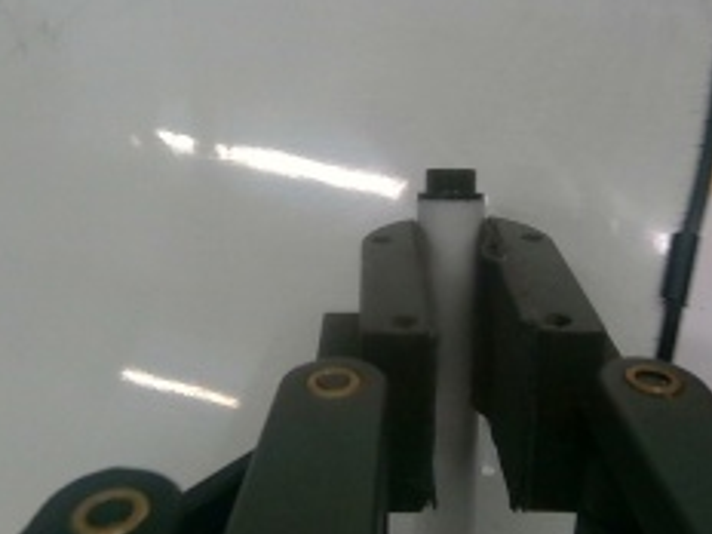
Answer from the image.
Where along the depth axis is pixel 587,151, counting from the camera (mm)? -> ~120 millimetres
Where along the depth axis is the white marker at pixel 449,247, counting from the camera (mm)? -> ~102 millimetres
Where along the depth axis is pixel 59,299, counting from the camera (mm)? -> ~144 millimetres
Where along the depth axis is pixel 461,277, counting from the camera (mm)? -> ~102 millimetres
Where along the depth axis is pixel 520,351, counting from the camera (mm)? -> ~80 millimetres
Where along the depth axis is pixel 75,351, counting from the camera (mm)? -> ~143 millimetres
